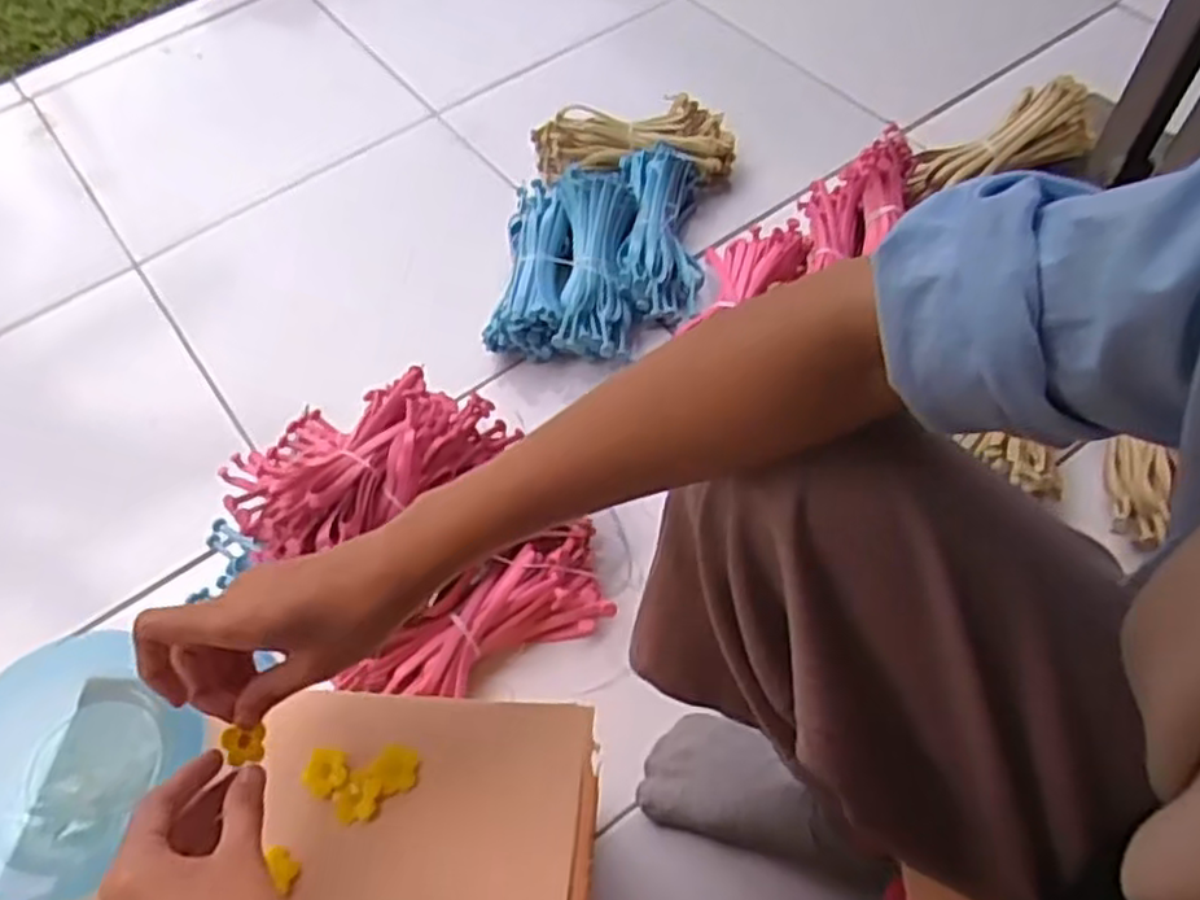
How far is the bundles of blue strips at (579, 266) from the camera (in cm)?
92.6
